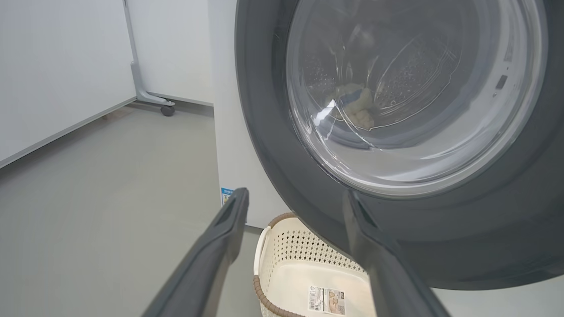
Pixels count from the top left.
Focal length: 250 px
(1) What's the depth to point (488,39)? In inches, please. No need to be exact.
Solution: Around 13 inches.
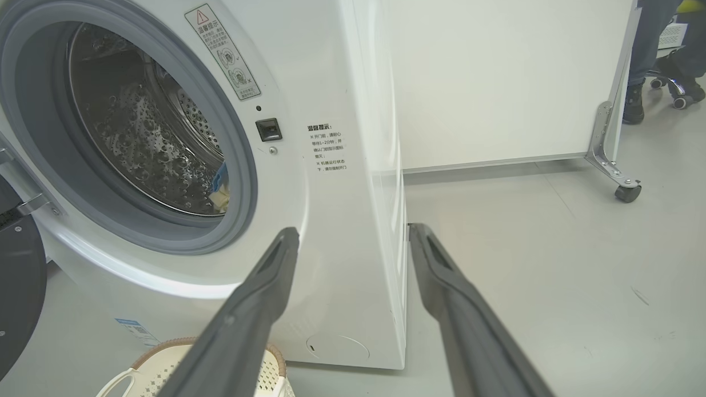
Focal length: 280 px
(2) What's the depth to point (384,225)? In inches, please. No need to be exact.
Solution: Around 13 inches.
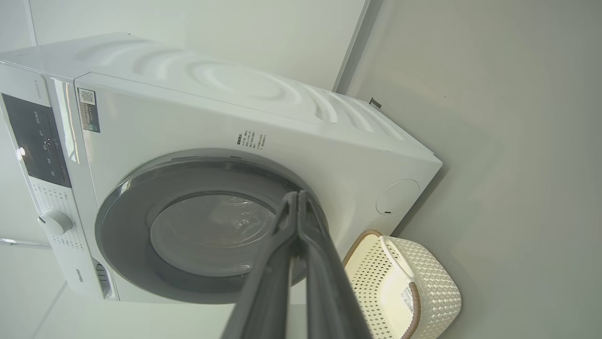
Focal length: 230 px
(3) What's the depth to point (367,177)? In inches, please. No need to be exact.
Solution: Around 19 inches.
